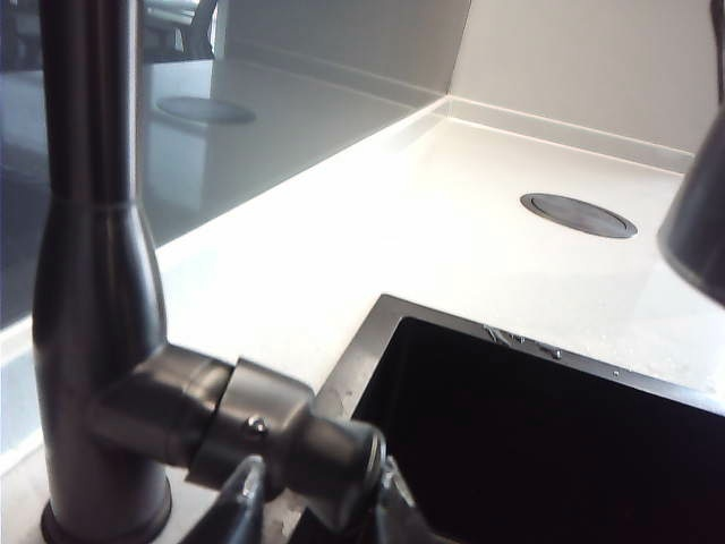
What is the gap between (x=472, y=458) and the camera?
42.1 cm

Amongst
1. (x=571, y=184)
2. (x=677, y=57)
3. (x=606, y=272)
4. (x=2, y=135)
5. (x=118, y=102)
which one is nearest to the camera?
(x=118, y=102)

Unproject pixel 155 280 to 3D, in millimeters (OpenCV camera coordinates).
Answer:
(-71, 2, 170)

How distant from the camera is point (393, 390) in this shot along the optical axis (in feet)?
1.33

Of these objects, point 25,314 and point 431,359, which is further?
point 431,359

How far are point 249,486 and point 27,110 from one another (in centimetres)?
20.3

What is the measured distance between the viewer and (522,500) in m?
0.42

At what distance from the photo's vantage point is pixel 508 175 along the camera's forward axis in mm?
847

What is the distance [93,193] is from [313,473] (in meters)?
0.11

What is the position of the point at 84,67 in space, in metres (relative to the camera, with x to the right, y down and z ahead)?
(-0.074, -0.053, 0.133)

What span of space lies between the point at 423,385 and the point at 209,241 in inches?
7.74

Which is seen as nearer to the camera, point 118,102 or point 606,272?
point 118,102

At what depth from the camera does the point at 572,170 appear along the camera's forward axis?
939mm

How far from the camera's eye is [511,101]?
43.08 inches

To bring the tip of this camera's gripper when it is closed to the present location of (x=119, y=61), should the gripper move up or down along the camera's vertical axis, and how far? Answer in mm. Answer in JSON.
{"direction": "up", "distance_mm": 93}

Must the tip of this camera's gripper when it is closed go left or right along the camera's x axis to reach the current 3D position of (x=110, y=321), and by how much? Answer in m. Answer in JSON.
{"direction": "left", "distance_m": 0.072}

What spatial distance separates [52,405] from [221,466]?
6.1cm

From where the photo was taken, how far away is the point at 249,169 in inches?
16.23

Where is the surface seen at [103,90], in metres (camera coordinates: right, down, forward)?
(-0.071, -0.048, 0.136)

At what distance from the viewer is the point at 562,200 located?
0.78 m

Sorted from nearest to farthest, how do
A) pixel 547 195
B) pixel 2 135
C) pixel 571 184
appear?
pixel 2 135, pixel 547 195, pixel 571 184

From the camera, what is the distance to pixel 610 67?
3.344 feet

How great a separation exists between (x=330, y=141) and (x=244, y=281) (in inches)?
9.03

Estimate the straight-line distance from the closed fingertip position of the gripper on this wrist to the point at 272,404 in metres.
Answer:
0.08

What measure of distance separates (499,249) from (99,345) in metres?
0.46

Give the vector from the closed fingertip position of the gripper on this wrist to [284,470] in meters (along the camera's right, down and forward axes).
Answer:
(-0.018, 0.024, 0.068)

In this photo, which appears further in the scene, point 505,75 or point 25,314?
point 505,75
